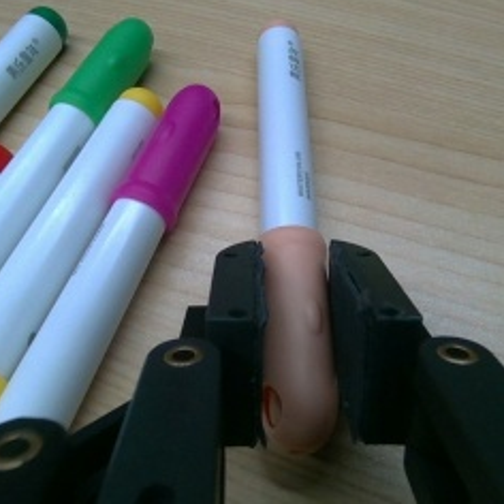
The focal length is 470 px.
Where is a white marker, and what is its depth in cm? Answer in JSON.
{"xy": [285, 129], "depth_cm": 12.0}
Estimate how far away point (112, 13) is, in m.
0.184
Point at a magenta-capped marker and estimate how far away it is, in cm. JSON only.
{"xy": [171, 152], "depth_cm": 12.8}
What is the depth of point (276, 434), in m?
0.080
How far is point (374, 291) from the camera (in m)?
0.074
